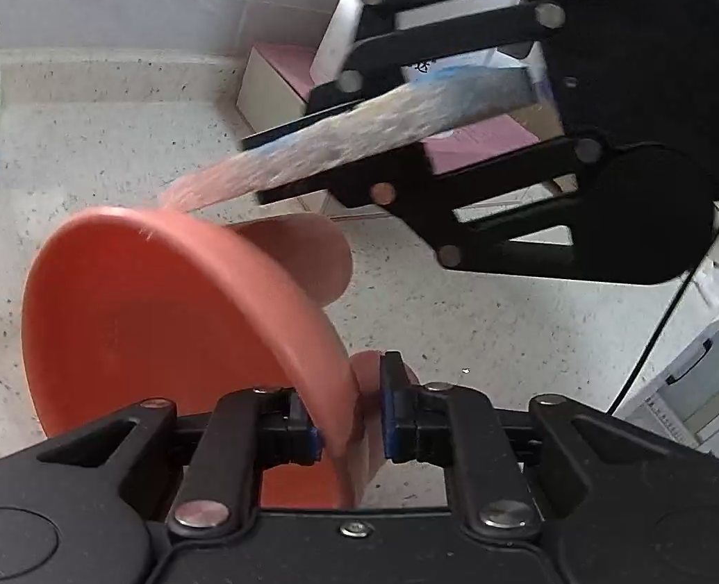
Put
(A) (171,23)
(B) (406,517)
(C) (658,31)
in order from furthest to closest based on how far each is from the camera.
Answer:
(A) (171,23) > (C) (658,31) > (B) (406,517)

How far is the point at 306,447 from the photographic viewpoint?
110 mm

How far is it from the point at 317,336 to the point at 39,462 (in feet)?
0.232

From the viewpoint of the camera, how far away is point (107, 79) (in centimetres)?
38.6

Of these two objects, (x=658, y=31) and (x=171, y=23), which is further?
(x=171, y=23)

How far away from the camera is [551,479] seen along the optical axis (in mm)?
85

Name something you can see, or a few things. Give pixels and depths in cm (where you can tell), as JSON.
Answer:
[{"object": "flat sponge", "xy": [378, 129], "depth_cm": 13.9}, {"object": "salmon-orange bowl", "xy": [149, 323]}]

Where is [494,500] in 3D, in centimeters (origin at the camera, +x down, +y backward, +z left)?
(2.9, -6.7, -1.9)

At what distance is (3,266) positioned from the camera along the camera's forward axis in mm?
254

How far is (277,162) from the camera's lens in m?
0.151

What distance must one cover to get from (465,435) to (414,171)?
8.8 cm

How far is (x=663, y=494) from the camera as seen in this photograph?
61 millimetres

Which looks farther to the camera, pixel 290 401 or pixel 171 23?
pixel 171 23

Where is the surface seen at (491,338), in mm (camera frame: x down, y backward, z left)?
(35, -375, -97)

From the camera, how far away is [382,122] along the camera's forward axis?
13.8 centimetres

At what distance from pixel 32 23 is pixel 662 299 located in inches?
27.62

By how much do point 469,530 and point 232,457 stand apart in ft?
0.129

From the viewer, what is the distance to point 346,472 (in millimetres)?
117
